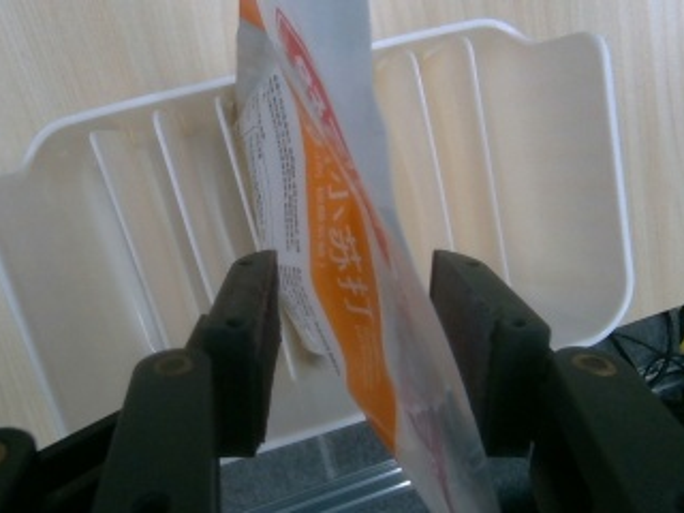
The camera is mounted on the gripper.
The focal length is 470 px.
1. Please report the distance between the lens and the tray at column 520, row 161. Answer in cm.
Around 23.0cm.
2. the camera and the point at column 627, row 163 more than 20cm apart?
Yep
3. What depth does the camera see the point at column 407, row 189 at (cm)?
About 26.6cm from the camera.
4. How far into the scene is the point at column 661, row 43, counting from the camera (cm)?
Roughly 29.1cm.
